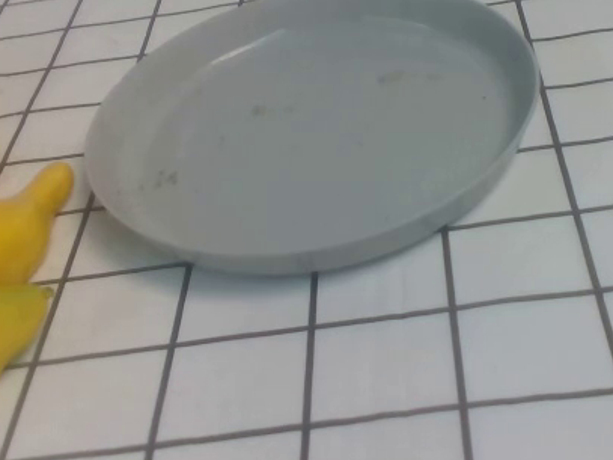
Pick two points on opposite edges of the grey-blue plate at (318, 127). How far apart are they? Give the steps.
Physical size ≈ 18.6 cm
Edge pixels: (89, 178), (536, 82)
Apparent size = √((536 - 89)² + (178 - 82)²) = 457 px
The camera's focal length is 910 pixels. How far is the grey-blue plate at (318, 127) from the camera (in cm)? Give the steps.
Distance from the camera = focal length · physical size / apparent size = 910 · 18.6 / 457 = 37.0 cm
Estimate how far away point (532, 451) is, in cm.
26.3
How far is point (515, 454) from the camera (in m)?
0.264
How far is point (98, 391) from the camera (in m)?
0.304
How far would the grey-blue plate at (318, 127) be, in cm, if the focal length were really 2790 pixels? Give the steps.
Distance from the camera = focal length · physical size / apparent size = 2790 · 18.6 / 457 = 113.6 cm
